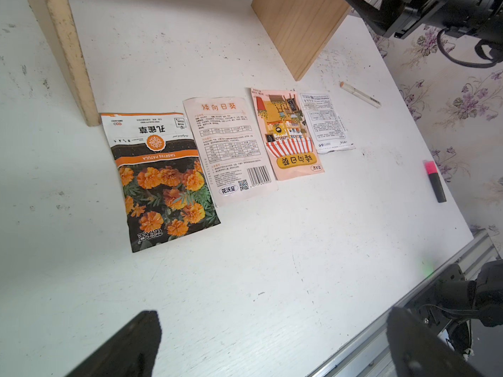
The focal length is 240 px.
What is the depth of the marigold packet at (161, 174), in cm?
32.6
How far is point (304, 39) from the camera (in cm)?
46.6
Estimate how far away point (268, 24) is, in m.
0.521
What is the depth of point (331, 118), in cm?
52.7
